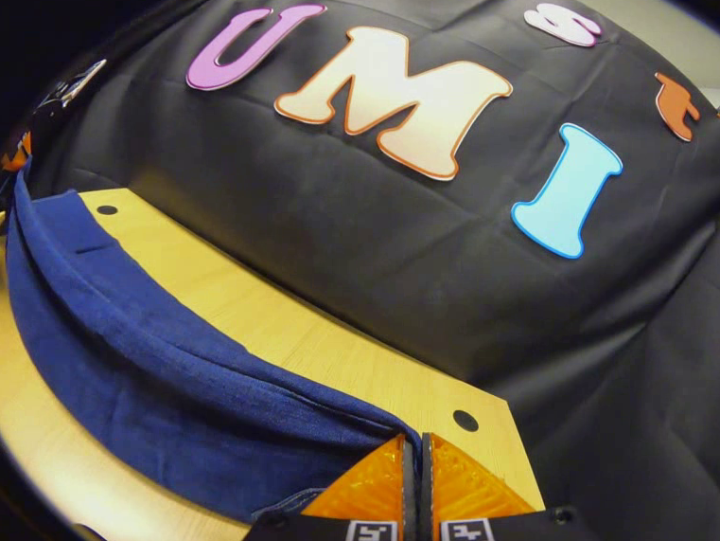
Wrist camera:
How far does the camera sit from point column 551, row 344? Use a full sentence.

Point column 551, row 344 sits 53.6 cm from the camera.

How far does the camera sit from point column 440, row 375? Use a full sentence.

Point column 440, row 375 sits 55.6 cm from the camera.

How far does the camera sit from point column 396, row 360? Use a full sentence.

Point column 396, row 360 sits 54.1 cm from the camera.

